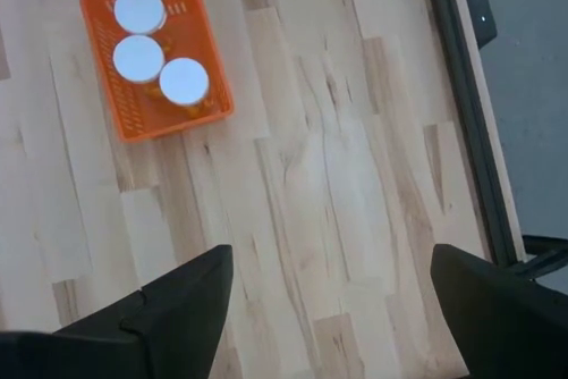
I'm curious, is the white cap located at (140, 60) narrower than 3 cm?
No
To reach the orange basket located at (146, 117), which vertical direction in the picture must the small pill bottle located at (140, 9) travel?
Down
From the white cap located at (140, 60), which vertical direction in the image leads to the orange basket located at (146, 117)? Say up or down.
Down
